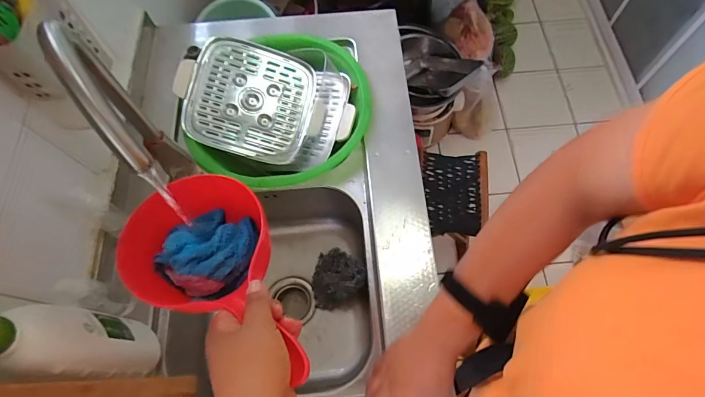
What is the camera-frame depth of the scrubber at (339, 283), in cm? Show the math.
Edge pixels: (336, 247), (336, 310)
Actual size parallel to the image plane ≈ 12.5 cm
Size in the image = 310 - 247 = 63 px
Focal length ≈ 380 px
Distance = focal length * actual size / size in the image = 380 * 12.5 / 63 = 75.4 cm
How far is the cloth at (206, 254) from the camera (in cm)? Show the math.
Edge pixels: (155, 256), (253, 256)
Actual size parallel to the image plane ≈ 11.0 cm
Size in the image = 253 - 155 = 98 px
Distance = focal length * actual size / size in the image = 380 * 11.0 / 98 = 42.7 cm
